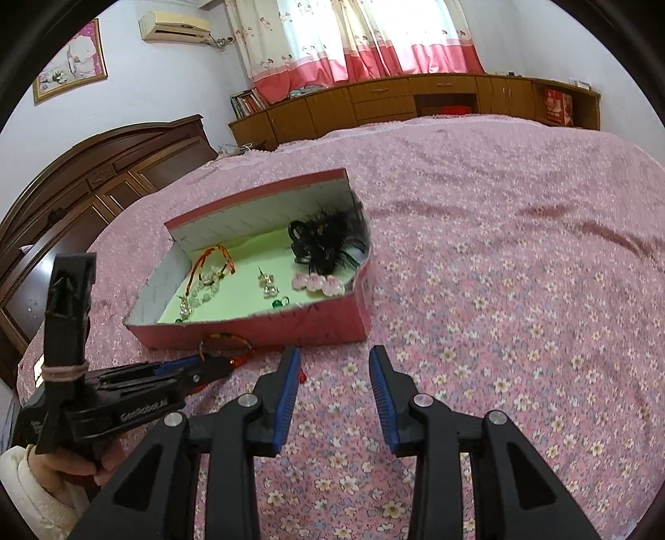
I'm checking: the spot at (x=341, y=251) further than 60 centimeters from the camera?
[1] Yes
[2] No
2
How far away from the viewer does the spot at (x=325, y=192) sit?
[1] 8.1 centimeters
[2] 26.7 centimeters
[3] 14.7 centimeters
2
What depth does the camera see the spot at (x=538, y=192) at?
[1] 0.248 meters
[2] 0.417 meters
1
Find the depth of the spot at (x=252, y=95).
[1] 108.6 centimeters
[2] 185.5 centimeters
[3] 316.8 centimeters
2
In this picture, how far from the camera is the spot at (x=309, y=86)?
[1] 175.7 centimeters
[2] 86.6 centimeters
1
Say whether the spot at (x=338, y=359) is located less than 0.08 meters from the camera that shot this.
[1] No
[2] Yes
1
